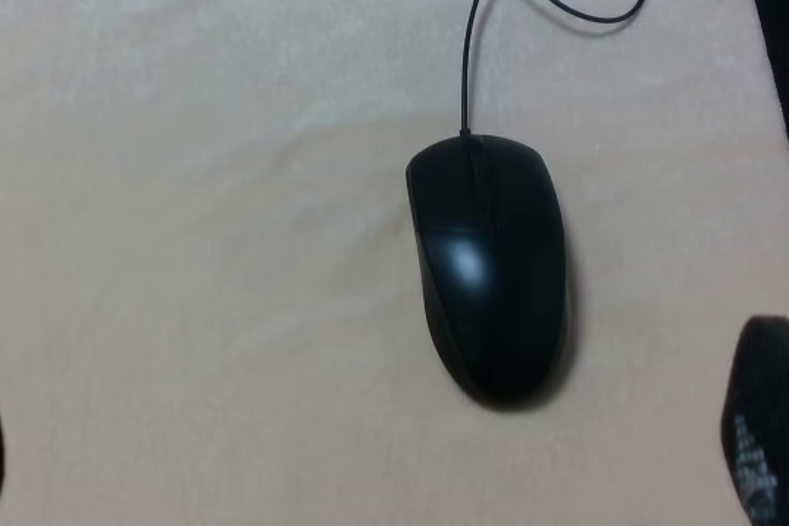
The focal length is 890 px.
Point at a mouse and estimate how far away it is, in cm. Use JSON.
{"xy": [484, 199], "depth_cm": 34.8}
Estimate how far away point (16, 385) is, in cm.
34.5
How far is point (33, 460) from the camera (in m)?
0.330
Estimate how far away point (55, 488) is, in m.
0.325
